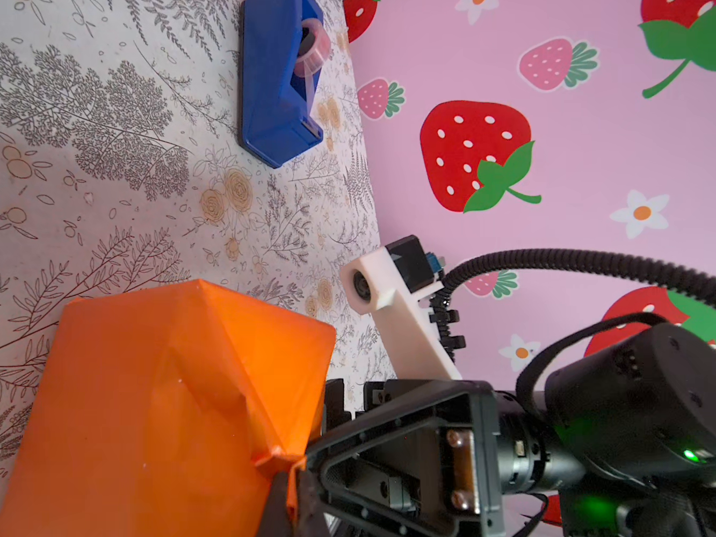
Estimate the distance between the camera and the point at (135,254). 22.3 centimetres
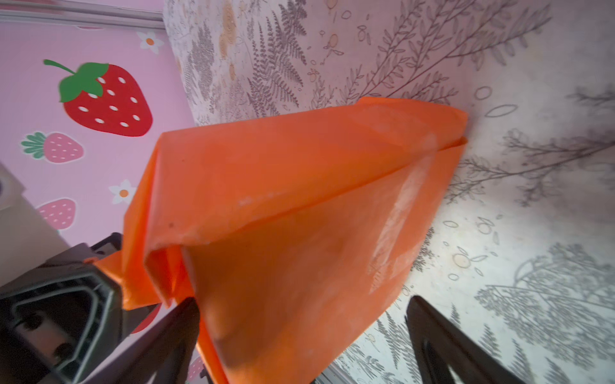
Estimate the distance between the camera and the point at (503,284). 12.0 centimetres
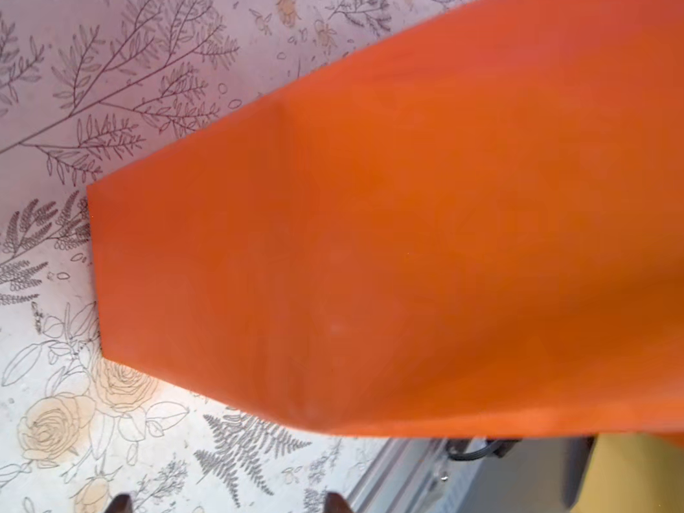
Estimate the distance between the camera and the point at (274,175). 10.9 centimetres
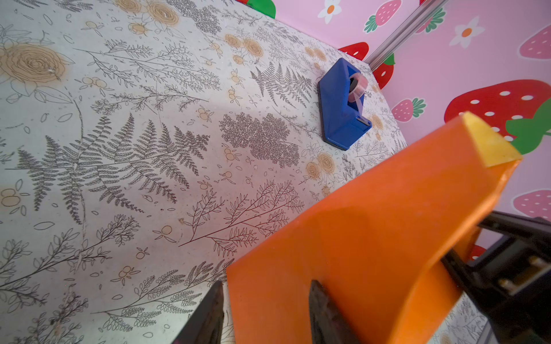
Estimate the distance between the camera and the point at (347,18). 52.9 centimetres
